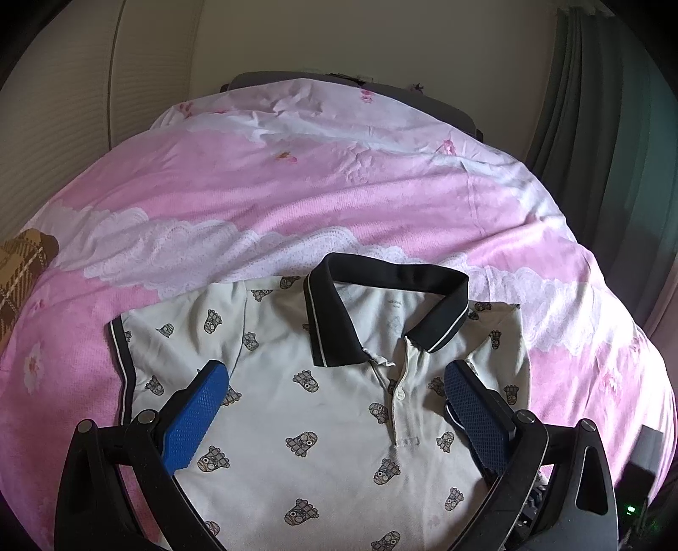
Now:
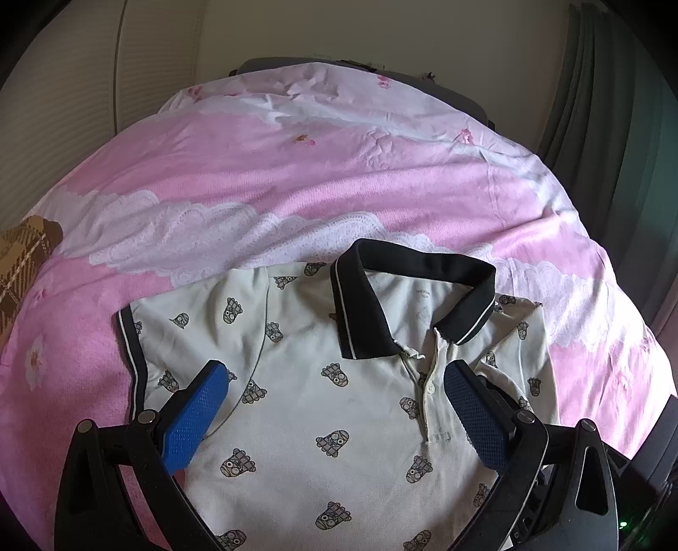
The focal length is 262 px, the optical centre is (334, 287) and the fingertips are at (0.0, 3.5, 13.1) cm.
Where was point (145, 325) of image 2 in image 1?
[134, 334]
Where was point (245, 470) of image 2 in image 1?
[220, 466]
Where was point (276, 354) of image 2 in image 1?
[252, 361]
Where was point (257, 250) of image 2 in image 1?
[236, 265]
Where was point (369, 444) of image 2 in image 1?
[337, 446]
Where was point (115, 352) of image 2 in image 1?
[107, 359]
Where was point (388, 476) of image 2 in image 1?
[356, 477]
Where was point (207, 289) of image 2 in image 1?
[190, 301]
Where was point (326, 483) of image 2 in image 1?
[295, 481]
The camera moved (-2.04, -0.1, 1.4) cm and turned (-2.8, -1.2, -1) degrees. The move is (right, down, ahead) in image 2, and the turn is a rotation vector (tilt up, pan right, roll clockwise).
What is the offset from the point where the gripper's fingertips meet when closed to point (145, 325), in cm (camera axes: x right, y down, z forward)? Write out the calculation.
In image 1: (134, 334)
Lens distortion: too large to triangulate
Depth by eye ~ 17.2 cm
Right of the camera ~ -15.5 cm
Down from the camera ~ 3.1 cm
Offset = (right, down, depth) - fingertips = (-15.5, 3.1, 17.2) - (0.0, 3.5, 13.1) = (-15.5, -0.4, 4.1) cm
Between the fingers? no
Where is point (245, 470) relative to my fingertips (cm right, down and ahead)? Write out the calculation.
In image 1: (220, 466)
Lens distortion: too large to triangulate
Depth by eye ~ 12.4 cm
Right of the camera ~ -5.4 cm
Down from the camera ~ 11.2 cm
Offset = (right, down, depth) - fingertips = (-5.4, 11.2, 12.4) - (0.0, 3.5, 13.1) = (-5.4, 7.7, -0.7) cm
Between the fingers? no
